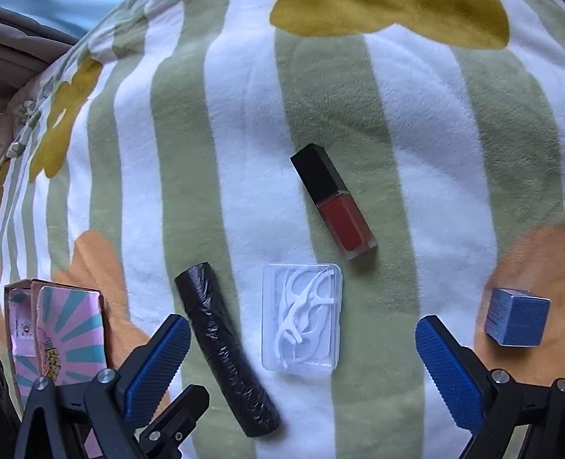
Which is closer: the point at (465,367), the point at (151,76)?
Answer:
the point at (465,367)
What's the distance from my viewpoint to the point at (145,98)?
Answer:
around 23.9 cm
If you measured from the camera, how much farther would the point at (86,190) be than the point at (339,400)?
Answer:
around 11.9 cm
